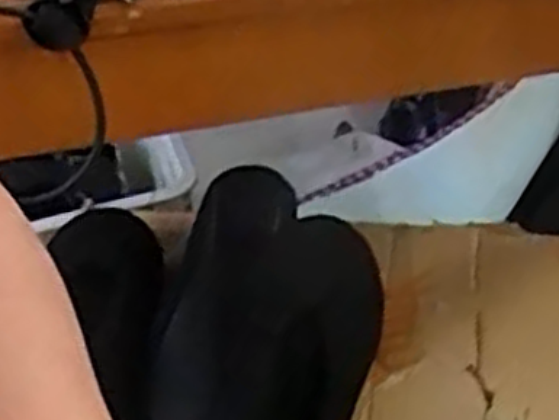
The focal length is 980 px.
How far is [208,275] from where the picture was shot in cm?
70.7

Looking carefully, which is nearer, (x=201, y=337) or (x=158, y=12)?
(x=158, y=12)

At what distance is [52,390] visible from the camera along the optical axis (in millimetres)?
334

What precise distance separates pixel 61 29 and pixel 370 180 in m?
0.64

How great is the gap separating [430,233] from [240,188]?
0.542 ft

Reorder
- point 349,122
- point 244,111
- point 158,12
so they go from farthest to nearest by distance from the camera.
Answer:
point 349,122 > point 244,111 > point 158,12

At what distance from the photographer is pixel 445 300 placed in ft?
2.34

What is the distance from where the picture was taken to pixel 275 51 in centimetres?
60.5

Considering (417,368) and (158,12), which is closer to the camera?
(158,12)

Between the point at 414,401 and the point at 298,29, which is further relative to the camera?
the point at 414,401

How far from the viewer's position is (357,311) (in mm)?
685

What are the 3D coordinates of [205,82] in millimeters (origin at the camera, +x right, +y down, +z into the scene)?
(-46, -80, 615)

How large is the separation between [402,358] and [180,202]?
29.3cm

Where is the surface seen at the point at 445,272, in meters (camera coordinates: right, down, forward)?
(0.126, 0.047, 0.740)

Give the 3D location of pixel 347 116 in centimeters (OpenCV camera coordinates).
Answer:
(8.8, -11.9, 125.0)

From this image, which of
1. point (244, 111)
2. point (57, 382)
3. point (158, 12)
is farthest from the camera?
point (244, 111)

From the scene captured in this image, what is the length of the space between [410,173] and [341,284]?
45.7cm

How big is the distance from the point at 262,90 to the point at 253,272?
0.14m

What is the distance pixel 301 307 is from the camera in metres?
0.69

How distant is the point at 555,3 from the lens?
61.1 centimetres

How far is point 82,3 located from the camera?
1.815ft

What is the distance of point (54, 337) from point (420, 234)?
1.568ft

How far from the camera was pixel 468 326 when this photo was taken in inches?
27.44
